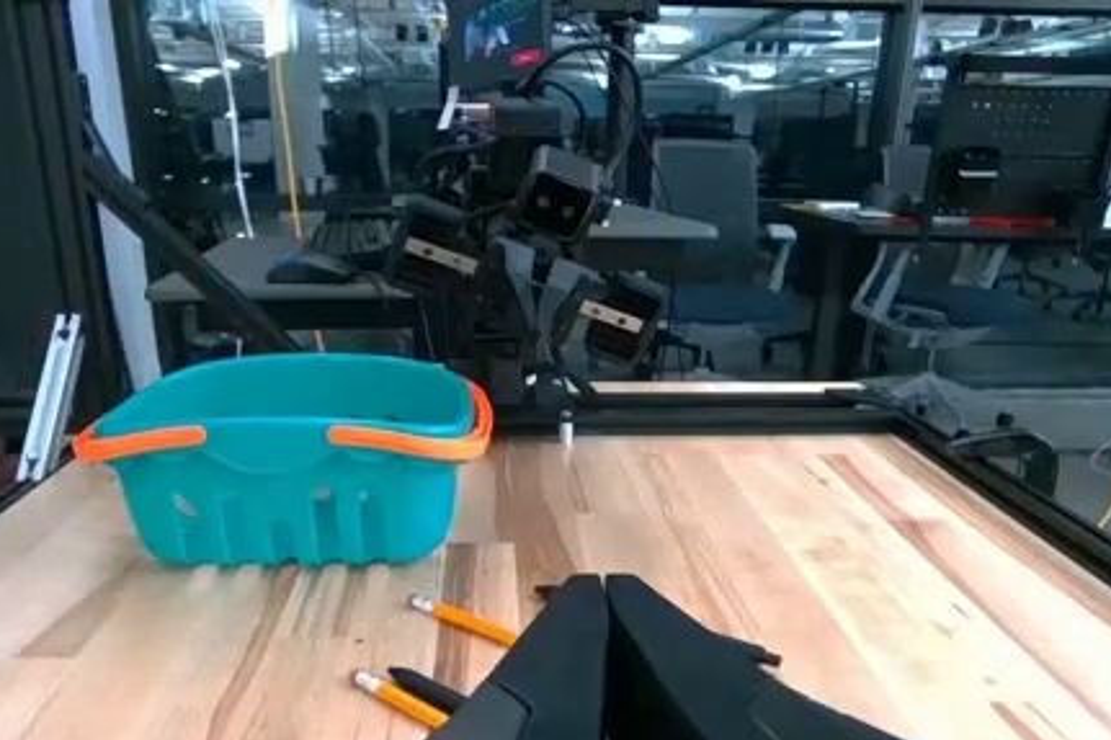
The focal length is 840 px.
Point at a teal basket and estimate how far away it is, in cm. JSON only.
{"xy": [284, 455], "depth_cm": 46.0}
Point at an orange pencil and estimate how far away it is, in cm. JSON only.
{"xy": [369, 681], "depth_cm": 40.6}
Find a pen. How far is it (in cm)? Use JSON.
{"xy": [426, 687], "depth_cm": 40.2}
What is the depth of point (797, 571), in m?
0.524
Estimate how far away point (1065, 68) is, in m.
2.036
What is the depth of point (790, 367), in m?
3.476
